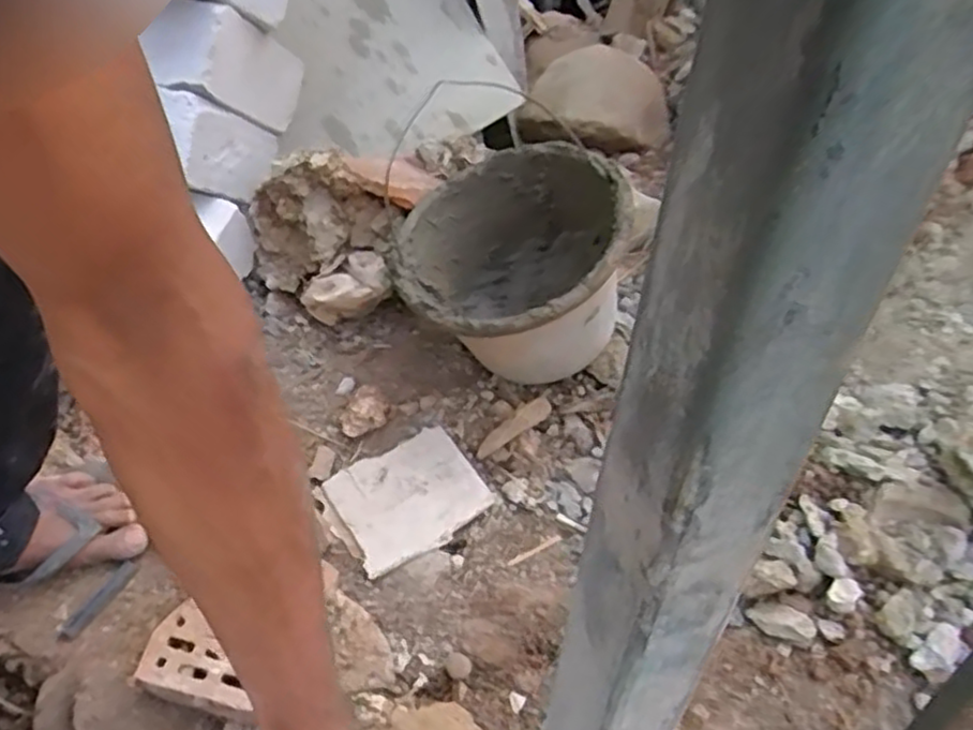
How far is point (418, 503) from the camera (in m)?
0.778
